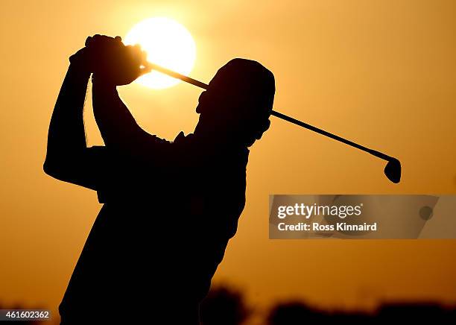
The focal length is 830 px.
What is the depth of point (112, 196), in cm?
125.9
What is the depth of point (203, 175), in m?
1.321
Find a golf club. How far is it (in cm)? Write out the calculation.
Location: (387, 171)
Endpoints: (90, 36), (399, 168)
Size in the image = √((399 - 90)² + (168 - 36)²) = 336 px
Real size ≈ 89.0 cm
Distance from the camera = focal length · real size / size in the image = 830 · 89.0 / 336 = 219.9 cm
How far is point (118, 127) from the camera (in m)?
1.239
